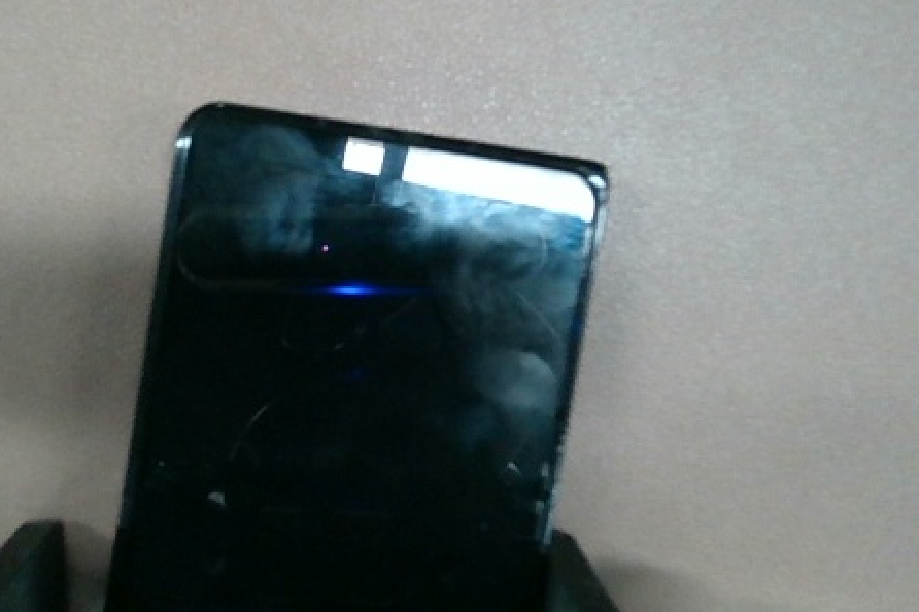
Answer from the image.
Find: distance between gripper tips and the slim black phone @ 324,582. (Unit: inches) About 1.3 inches from the slim black phone @ 324,582.
